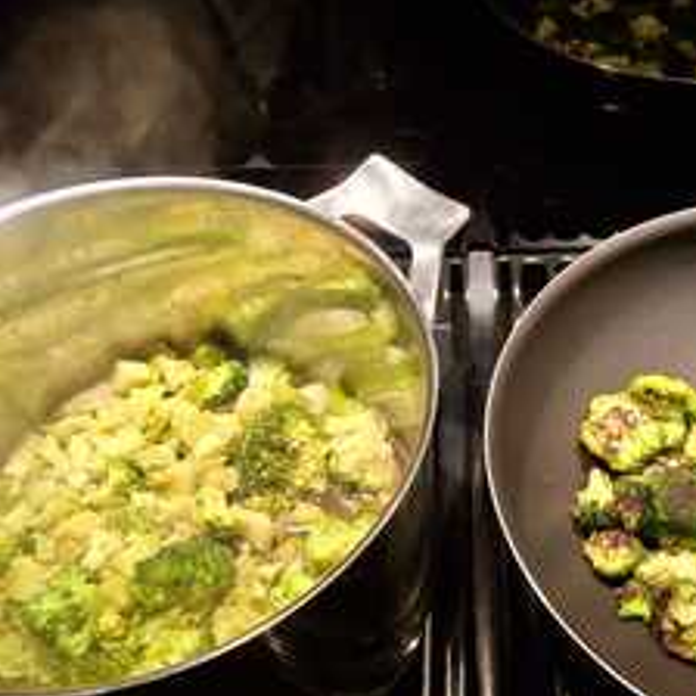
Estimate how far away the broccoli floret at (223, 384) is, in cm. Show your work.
Opposite edges: (195, 384), (245, 384)
Actual size ≈ 2.3 cm
Size in pixels = 245 - 195 = 50 px
Focal length ≈ 1070 px
Distance = focal length · actual size / size in pixels = 1070 · 2.3 / 50 = 49.2 cm
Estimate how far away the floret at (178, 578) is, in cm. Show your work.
Opposite edges: (134, 573), (237, 573)
Actual size ≈ 4.1 cm
Size in pixels = 237 - 134 = 103 px
Distance = focal length · actual size / size in pixels = 1070 · 4.1 / 103 = 42.6 cm
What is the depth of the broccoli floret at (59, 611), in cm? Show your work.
Opposite edges: (75, 568), (75, 665)
Actual size ≈ 3.8 cm
Size in pixels = 665 - 568 = 97 px
Distance = focal length · actual size / size in pixels = 1070 · 3.8 / 97 = 41.9 cm
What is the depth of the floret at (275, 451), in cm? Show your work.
Opposite edges: (275, 405), (275, 495)
Actual size ≈ 3.9 cm
Size in pixels = 495 - 405 = 90 px
Distance = focal length · actual size / size in pixels = 1070 · 3.9 / 90 = 46.4 cm
